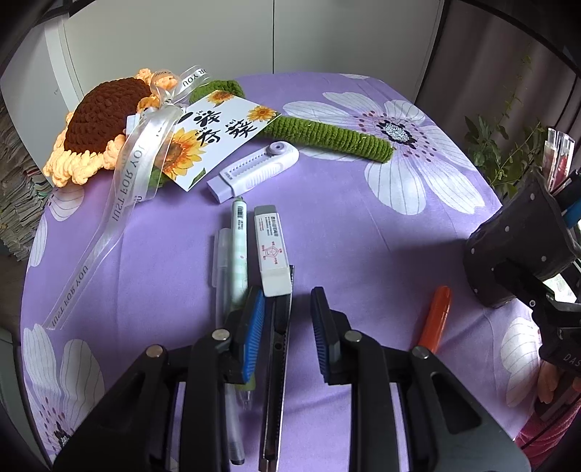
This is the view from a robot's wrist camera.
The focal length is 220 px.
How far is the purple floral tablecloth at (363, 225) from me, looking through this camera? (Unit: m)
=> 0.156 metres
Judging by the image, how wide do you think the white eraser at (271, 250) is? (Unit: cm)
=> 1.6 centimetres
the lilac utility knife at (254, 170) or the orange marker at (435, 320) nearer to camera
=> the orange marker
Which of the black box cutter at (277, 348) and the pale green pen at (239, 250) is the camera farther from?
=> the pale green pen
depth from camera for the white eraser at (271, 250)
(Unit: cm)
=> 12.7 centimetres
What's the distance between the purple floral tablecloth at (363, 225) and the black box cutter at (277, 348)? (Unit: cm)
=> 10.2 centimetres
